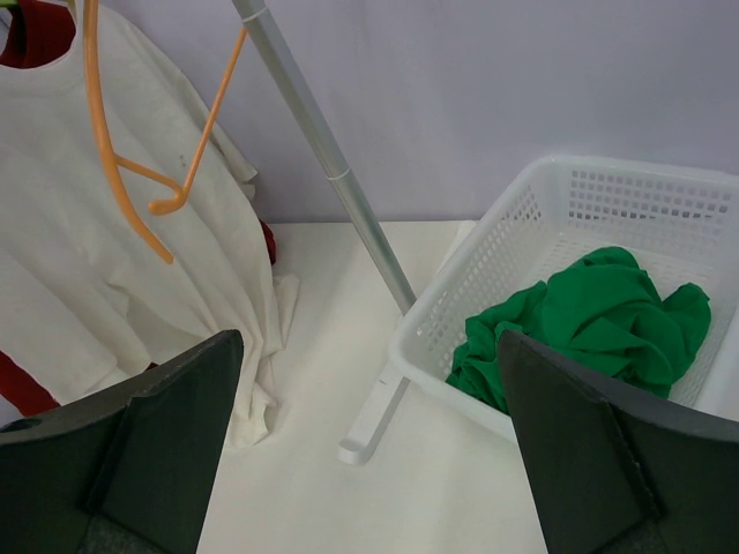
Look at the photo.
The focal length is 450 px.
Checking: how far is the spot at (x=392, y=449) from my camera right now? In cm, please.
approx. 49.0 cm
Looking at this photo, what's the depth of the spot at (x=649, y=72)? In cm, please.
approx. 45.9 cm
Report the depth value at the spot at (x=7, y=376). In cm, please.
approx. 43.5 cm
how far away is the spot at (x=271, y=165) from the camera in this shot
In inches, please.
approx. 29.8 in
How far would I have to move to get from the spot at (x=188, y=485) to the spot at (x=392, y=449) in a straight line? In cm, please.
approx. 41.0 cm
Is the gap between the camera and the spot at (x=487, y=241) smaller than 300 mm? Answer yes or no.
no
